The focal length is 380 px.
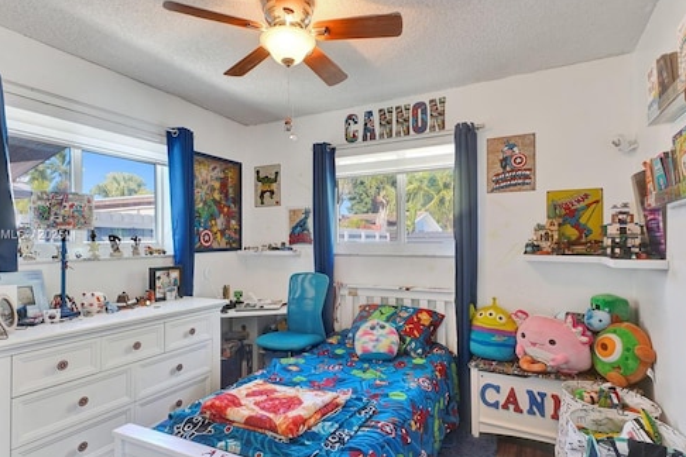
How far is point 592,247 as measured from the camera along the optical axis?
8.07ft

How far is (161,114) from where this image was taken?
2.97 meters

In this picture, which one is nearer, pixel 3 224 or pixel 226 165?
pixel 3 224

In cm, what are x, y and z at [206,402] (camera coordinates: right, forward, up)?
(-63, 170, -80)

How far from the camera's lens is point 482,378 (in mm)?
2470

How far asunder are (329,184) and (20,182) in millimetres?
2134

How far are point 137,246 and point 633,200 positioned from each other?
3.47 metres

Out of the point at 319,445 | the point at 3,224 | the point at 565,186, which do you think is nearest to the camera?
the point at 319,445

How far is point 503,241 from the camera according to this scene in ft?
9.17

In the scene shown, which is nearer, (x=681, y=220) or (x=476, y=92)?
(x=681, y=220)

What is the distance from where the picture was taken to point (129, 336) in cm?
222

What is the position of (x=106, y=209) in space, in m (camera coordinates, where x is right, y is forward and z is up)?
(-1.75, 2.74, 0.14)

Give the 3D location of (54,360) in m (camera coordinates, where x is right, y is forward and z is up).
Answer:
(-1.47, 1.87, -0.67)

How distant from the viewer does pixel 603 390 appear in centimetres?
200

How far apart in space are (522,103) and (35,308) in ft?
11.2

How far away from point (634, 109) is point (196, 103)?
10.6 feet

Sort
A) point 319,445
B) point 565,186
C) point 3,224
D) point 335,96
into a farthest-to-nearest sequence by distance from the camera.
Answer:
point 335,96 → point 565,186 → point 3,224 → point 319,445

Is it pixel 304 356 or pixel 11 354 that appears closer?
pixel 11 354

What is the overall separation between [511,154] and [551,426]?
182 centimetres

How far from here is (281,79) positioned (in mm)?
2775

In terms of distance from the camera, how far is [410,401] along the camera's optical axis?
1.93 metres

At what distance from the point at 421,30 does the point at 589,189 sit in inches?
60.7

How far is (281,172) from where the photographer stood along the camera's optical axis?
3.70m
